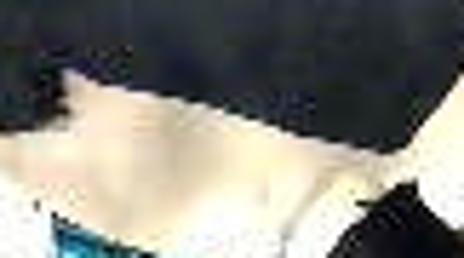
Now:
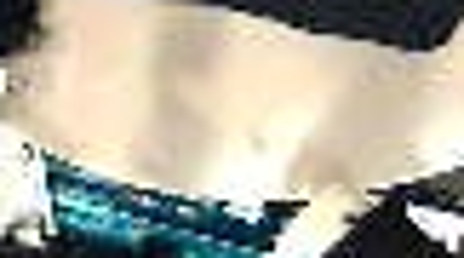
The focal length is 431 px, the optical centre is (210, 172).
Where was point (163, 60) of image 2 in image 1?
[169, 145]
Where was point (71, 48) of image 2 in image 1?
[88, 129]
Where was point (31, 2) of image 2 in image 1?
[56, 87]
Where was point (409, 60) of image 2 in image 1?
[378, 160]
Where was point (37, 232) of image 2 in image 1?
out of view
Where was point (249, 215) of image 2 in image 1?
out of view
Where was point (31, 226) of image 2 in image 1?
out of view
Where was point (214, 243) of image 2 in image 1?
out of view
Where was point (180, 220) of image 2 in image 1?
out of view
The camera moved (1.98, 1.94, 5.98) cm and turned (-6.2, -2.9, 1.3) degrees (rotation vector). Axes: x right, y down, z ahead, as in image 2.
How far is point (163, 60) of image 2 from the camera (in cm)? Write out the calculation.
In image 1: (169, 145)
Lens distortion: small
Corrected for the turn = (169, 145) rotated by (6.2, 2.9, -1.3) degrees = (189, 99)
Disparity in y = 99 − 60 = 39 px
Pixels from centre = 99 − 172 = -73 px
Depth = (focal length × move down − pixels from centre × move ahead) / disparity = (431 × 1.94 − (-73) × 5.98) / 39 = (836.14 − (-436.54)) / 39 = 1272.68 / 39 = 32.6 cm
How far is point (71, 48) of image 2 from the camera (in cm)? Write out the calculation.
In image 1: (88, 129)
Lens distortion: too large to triangulate
Estimated depth ≈ 36.2 cm
